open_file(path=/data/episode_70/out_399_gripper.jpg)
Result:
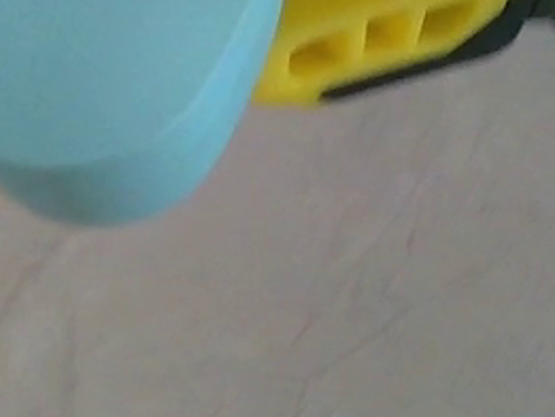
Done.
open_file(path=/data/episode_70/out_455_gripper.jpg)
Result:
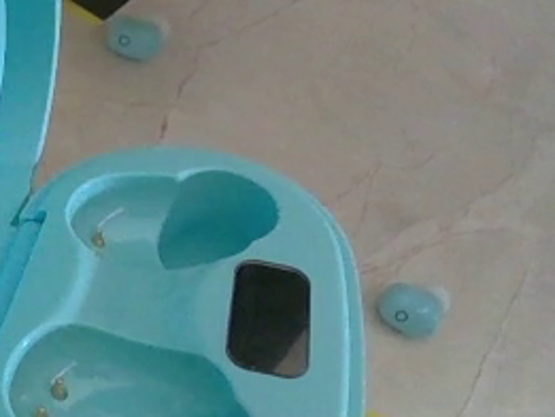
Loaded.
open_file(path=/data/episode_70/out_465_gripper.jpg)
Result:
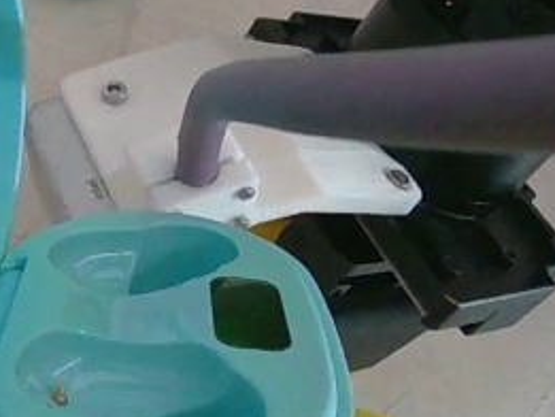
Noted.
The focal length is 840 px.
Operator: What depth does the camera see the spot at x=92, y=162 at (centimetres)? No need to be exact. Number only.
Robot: 18
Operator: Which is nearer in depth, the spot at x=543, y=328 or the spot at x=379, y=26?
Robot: spot at x=379, y=26
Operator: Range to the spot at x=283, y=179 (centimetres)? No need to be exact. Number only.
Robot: 18
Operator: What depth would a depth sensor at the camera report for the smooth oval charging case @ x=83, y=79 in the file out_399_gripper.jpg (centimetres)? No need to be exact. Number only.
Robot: 10
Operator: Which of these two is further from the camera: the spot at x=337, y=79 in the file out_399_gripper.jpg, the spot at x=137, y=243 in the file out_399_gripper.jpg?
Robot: spot at x=137, y=243 in the file out_399_gripper.jpg
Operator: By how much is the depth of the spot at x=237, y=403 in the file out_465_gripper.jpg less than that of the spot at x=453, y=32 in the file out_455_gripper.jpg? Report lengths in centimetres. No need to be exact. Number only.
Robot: 32
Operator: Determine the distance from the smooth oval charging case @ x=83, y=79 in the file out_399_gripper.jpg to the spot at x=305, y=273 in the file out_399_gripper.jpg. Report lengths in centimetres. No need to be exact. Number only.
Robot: 28
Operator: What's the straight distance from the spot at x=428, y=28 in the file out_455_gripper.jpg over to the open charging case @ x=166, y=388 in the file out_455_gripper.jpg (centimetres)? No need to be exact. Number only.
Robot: 34
